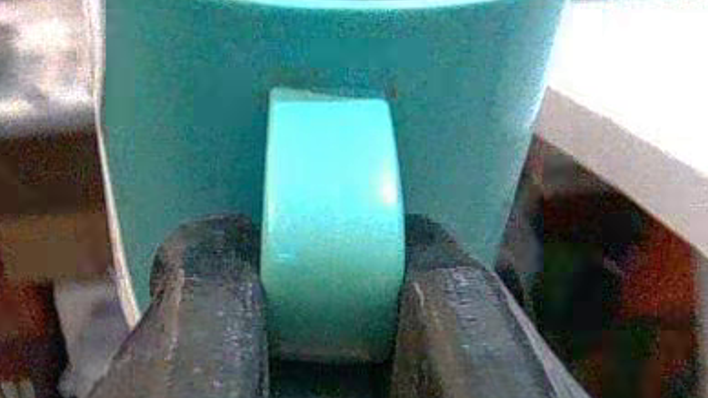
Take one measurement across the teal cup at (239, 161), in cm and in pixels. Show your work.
True size: about 6.9 cm
Edges: (99, 123), (501, 232)
Size in the image = sqrt((501 - 99)^2 + (232 - 123)^2) = 417 px
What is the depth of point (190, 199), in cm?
10.9
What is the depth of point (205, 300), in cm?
7.1
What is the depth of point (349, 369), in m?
0.08
